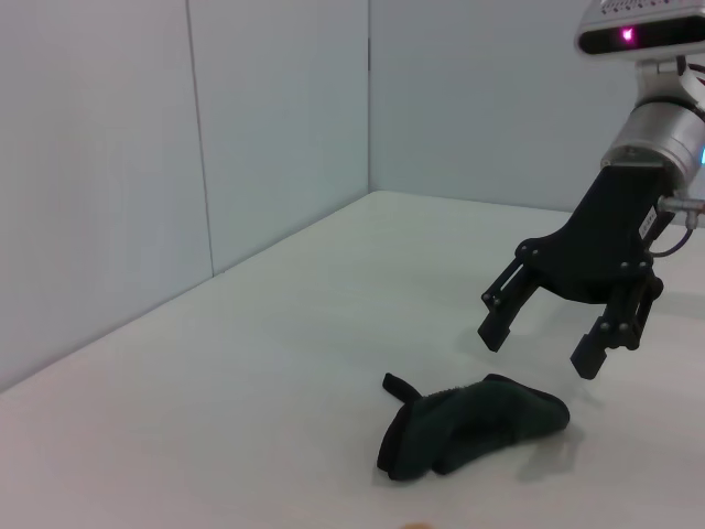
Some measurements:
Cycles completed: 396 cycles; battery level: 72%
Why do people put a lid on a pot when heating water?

A lid keeps the heat in, so the water boils sooner.

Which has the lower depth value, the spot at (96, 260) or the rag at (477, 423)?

The rag at (477, 423)

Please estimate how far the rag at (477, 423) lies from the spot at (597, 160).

0.574 meters

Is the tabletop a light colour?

Yes, it is whitish.

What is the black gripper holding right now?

Nothing, its fingers are open and empty.

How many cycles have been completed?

396 cycles

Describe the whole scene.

A robot arm with a black two-fingered gripper reaches in from the right over a pale, mostly bare surface. A crumpled dark green cloth with black edging lies below it, and plain light-coloured panels stand behind.

